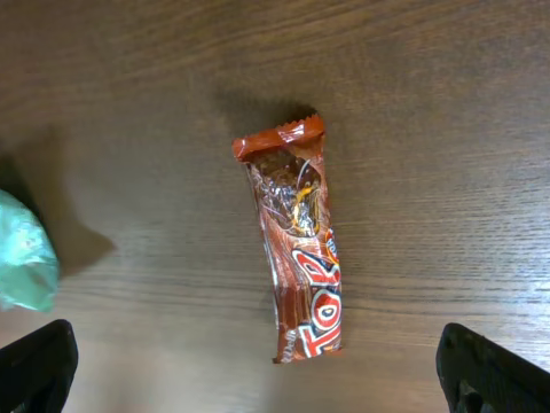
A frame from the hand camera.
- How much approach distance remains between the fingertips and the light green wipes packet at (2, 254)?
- 17.7 cm
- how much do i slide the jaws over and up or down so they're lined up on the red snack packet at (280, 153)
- right by 1.2 cm, up by 1.5 cm
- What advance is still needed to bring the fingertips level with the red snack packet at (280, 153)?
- 11.7 cm
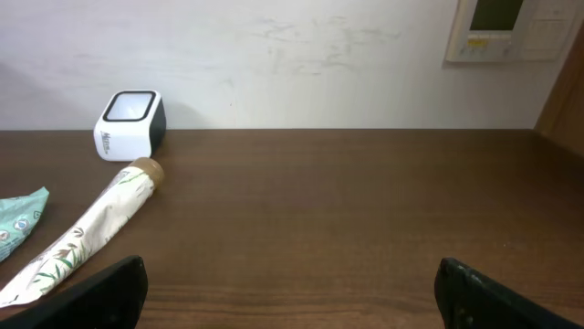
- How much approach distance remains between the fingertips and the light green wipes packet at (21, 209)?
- 20.8 cm
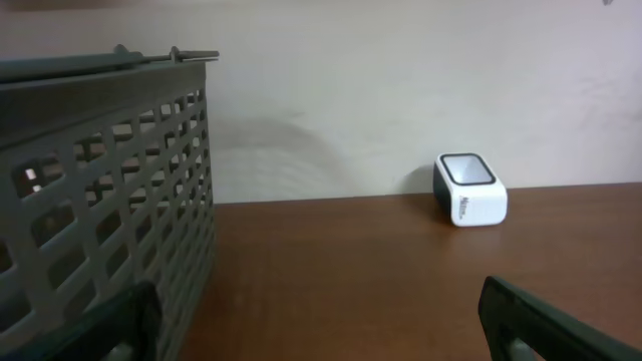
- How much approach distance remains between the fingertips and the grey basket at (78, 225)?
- 6.1 cm
